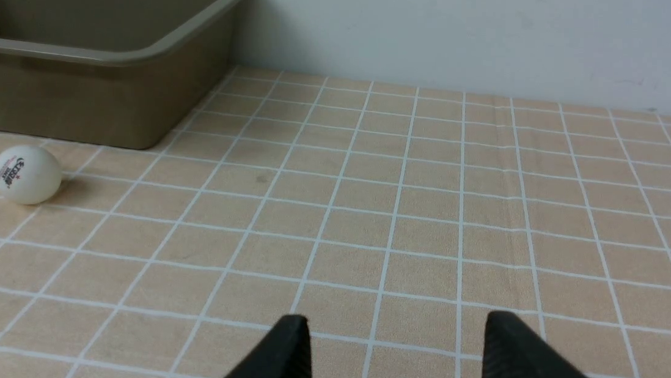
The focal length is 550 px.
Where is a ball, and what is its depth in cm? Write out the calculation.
Pixel: (27, 169)
Edge pixels: (26, 145), (26, 204)
Size in pixels = 204 − 145 = 59 px
Actual size ≈ 3.9 cm
Depth = focal length × actual size ÷ size in pixels = 550 × 3.9 ÷ 59 = 36.4 cm
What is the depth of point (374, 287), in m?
0.343
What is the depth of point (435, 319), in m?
0.325
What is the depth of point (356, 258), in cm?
36.3
